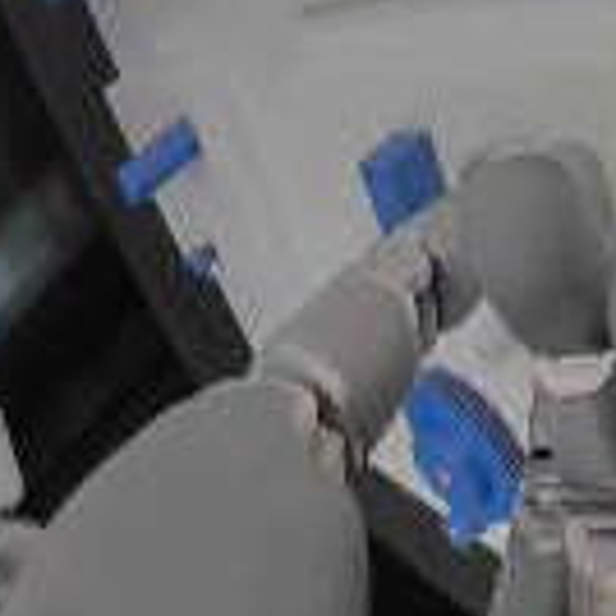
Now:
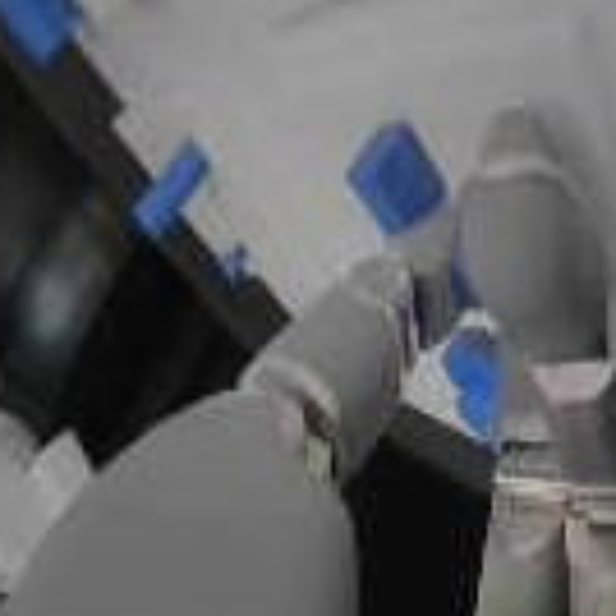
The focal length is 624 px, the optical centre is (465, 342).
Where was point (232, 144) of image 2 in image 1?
[228, 132]
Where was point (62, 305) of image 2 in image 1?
[1, 283]
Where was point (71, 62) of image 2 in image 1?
[77, 12]
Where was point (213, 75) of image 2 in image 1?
[225, 56]
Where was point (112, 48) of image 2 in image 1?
[123, 8]
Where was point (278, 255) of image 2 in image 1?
[249, 260]
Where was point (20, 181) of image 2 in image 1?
out of view
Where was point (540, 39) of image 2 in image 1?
[584, 61]
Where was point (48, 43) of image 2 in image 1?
out of view
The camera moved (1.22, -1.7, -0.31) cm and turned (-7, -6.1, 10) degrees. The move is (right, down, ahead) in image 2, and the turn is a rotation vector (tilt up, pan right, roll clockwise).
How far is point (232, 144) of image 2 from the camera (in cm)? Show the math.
Same point in image 1: (228, 132)
Lens distortion: too large to triangulate
Depth by eye ≈ 24.0 cm
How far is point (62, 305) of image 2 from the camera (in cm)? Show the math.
Same point in image 1: (1, 283)
Lens distortion: too large to triangulate
Depth by eye ≈ 105.8 cm
